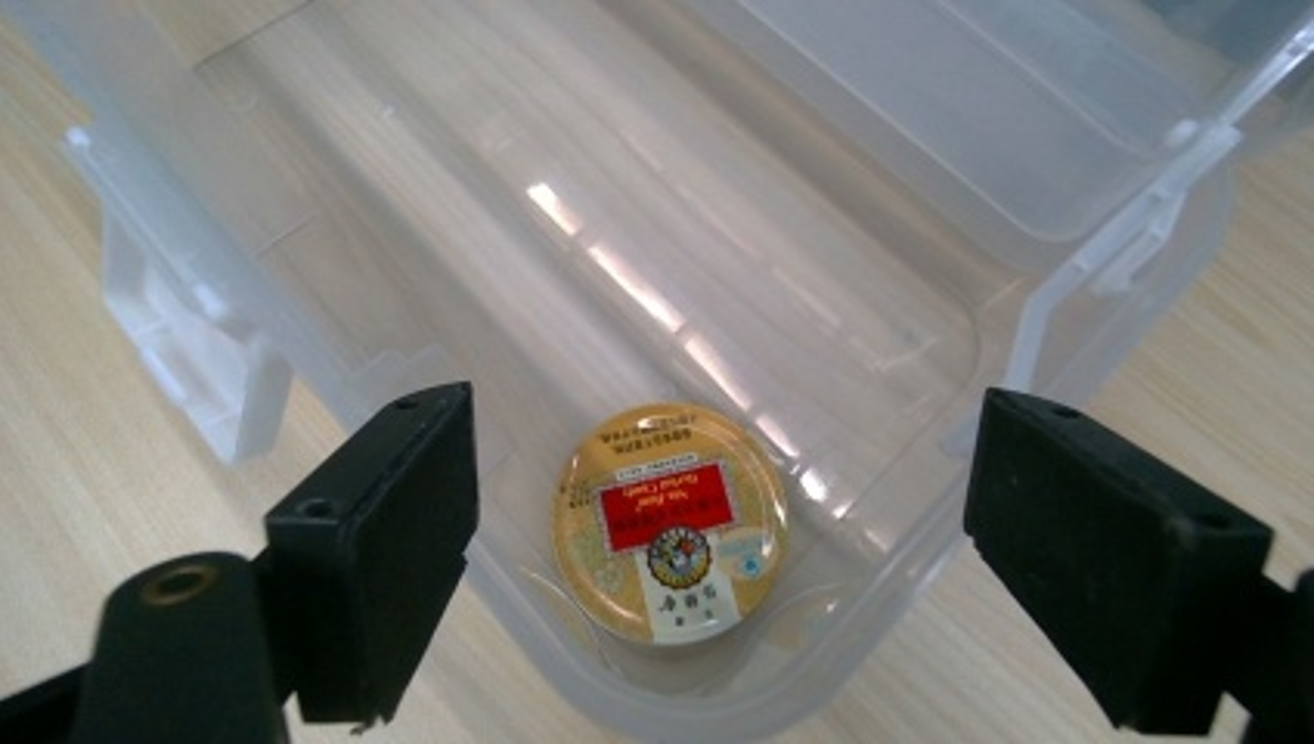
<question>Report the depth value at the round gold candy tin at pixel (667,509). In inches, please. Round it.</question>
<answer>8 inches</answer>
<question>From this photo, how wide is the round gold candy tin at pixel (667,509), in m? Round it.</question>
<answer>0.07 meters</answer>
